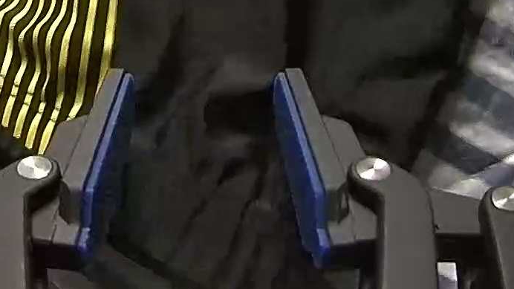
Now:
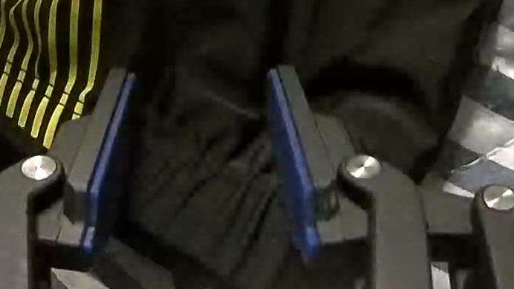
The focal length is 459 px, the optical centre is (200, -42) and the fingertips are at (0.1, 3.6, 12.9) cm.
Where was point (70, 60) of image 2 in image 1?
[78, 86]
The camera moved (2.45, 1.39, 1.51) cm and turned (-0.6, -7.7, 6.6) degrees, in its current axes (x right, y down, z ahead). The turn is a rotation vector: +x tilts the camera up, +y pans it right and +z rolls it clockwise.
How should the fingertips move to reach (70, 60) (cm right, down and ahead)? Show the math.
Same point in image 1: (78, 86)
Lens distortion: small
Corrected for the turn = (78, 86) rotated by (0.6, 7.7, -6.6) degrees = (157, 87)
Disparity in x = 157 - 70 = 87 px
Pixels from centre = 157 - 200 = -43 px
Depth = (focal length * move right - pixels from centre * move ahead) / disparity = (459 * 2.45 - (-43) * 1.51) / 87 = (1124.55 - (-64.93)) / 87 = 1189.48 / 87 = 13.7 cm
Right of the camera ≈ -4.0 cm
Down from the camera ≈ 3.2 cm
From the fingertips = (right, down, depth) - fingertips = (-4.0, 3.2, 13.7) - (0.1, 3.6, 12.9) = (-4.1, -0.4, 0.8) cm
Would the fingertips close on that exact spot? maybe
